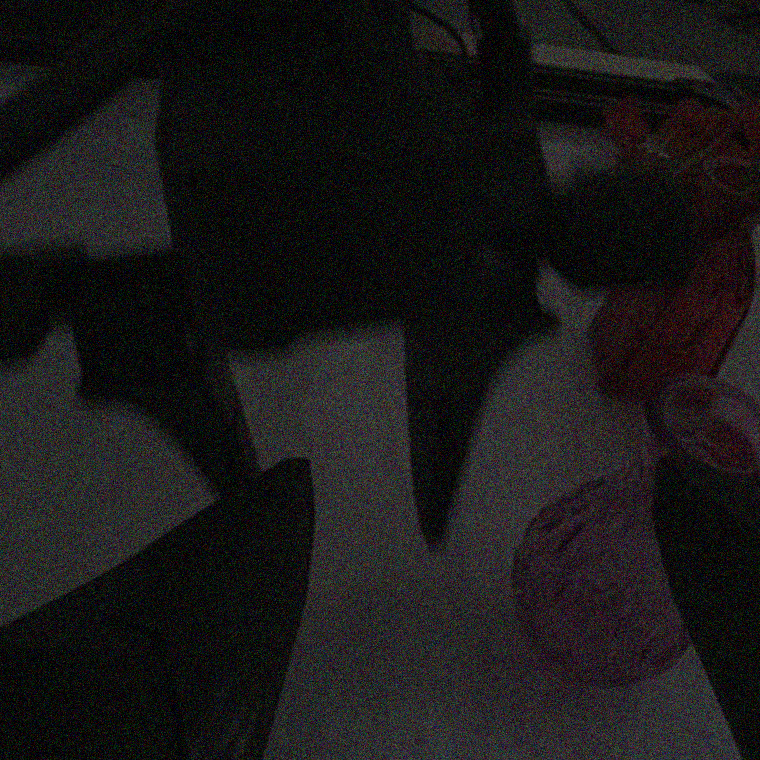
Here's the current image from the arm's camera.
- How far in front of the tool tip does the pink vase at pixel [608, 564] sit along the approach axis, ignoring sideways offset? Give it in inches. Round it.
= 3
